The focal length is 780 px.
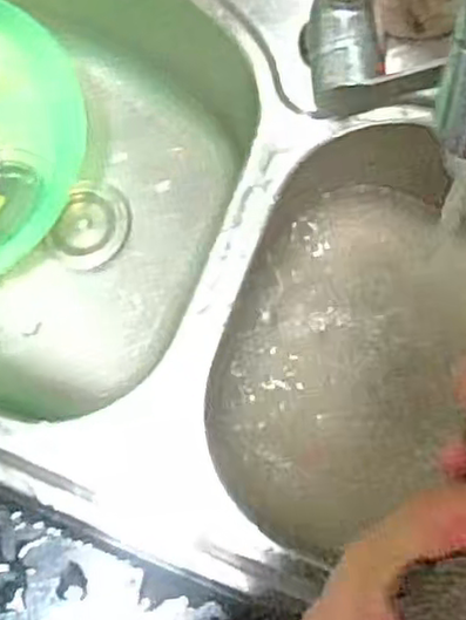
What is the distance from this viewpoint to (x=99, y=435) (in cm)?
51.2

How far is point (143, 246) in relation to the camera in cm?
71.4

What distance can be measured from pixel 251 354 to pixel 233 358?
15 mm

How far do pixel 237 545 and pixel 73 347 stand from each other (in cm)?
27.4

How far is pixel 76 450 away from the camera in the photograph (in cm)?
50.8

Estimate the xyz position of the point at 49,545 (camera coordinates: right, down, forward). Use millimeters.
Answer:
(-106, 133, 463)

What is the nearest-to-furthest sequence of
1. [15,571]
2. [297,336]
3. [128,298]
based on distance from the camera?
1. [15,571]
2. [297,336]
3. [128,298]

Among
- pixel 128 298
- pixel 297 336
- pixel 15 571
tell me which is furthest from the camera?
pixel 128 298

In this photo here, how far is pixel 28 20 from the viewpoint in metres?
0.670

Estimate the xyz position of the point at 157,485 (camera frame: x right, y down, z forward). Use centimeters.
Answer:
(-4.9, 10.9, 50.9)

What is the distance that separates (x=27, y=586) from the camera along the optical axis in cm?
45.9

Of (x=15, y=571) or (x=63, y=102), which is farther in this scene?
(x=63, y=102)

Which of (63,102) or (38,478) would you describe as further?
(63,102)

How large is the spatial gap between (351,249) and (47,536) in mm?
335

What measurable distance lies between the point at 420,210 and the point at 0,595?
43.3 cm

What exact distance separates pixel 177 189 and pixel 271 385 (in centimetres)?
21.6

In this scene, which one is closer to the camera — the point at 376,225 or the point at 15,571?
the point at 15,571

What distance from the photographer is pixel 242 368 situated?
0.630 m

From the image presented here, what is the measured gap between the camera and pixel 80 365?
706 millimetres

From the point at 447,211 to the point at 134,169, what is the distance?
11.36 inches

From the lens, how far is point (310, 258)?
0.650 m

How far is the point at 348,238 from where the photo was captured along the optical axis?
2.153 feet

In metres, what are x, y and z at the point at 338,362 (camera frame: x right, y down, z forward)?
(0.083, 0.039, 0.636)
